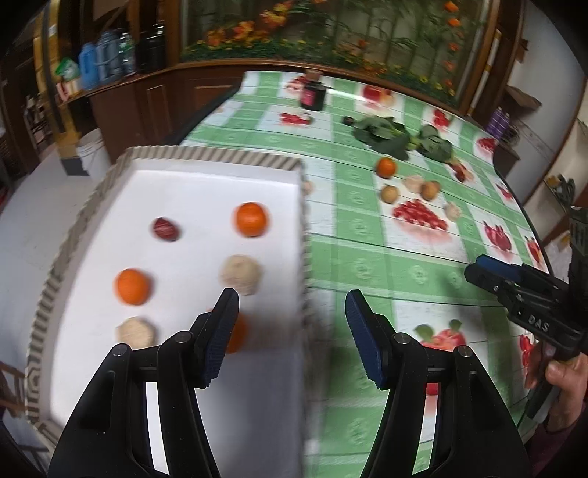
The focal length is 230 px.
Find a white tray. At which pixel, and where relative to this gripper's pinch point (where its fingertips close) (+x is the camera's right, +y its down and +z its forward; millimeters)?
[206,162], offset (-100, -127, 114)

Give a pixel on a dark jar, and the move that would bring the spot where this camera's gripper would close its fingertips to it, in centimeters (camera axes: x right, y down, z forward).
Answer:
[312, 96], offset (4.7, -34.3, 28.3)

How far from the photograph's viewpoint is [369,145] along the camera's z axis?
37.1 centimetres

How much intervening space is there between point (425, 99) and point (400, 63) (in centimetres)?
26.5

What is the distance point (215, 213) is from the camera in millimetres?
225

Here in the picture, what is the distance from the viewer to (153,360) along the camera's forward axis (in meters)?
0.066

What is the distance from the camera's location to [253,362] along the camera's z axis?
147 millimetres

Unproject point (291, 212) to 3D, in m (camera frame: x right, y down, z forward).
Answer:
(0.000, -0.030, 0.241)

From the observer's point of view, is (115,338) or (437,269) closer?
(115,338)

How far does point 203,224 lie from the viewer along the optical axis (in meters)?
0.214

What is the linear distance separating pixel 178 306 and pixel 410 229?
0.873ft

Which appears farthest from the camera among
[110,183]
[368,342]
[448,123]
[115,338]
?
[448,123]

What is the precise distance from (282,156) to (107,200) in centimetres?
21.3

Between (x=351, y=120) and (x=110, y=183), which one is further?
(x=351, y=120)

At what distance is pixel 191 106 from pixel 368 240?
4.584ft

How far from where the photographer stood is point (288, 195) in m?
0.256

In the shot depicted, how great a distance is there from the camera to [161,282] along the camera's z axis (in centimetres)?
17.2

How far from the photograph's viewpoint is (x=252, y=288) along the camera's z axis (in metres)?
0.174

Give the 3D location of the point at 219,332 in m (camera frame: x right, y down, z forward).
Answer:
(-0.030, 0.038, 0.084)
